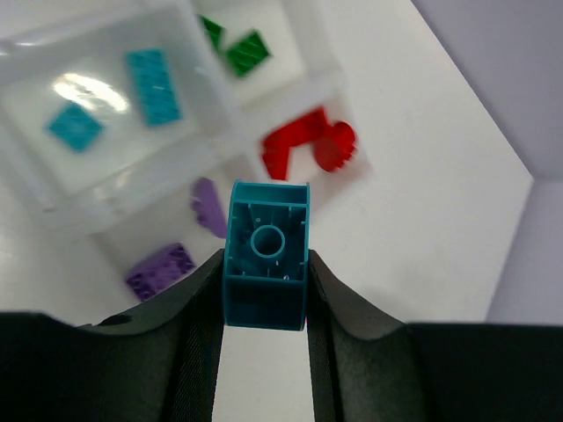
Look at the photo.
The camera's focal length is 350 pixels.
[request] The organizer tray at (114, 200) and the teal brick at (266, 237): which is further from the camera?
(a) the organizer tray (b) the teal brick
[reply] a
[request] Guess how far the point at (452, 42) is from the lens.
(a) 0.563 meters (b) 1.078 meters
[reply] a
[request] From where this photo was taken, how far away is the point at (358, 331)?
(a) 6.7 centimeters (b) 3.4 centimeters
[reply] a
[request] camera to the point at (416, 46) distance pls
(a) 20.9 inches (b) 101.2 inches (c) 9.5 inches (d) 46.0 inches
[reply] a
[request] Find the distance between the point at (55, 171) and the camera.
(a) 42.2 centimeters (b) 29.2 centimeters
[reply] b
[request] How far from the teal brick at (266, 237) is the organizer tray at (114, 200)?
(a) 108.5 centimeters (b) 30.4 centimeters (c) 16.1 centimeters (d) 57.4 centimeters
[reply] c
